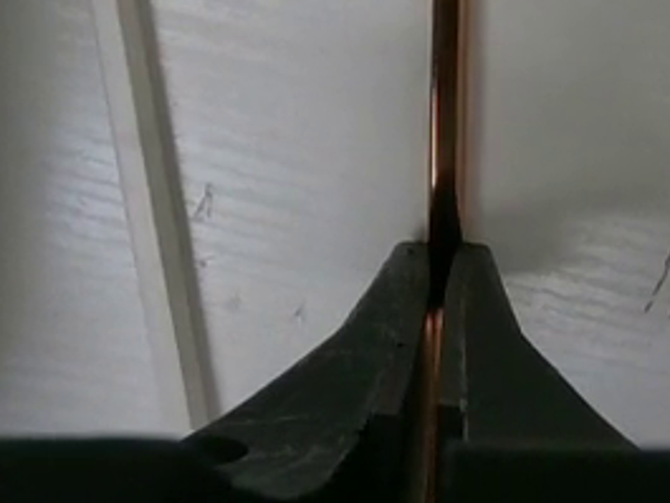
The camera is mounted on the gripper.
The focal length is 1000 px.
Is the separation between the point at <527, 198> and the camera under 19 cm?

Yes.

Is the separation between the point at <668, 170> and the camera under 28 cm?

Yes.

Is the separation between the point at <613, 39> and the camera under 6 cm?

No.

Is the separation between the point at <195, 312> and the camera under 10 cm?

No.

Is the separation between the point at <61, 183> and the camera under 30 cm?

Yes.

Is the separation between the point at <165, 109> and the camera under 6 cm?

No.

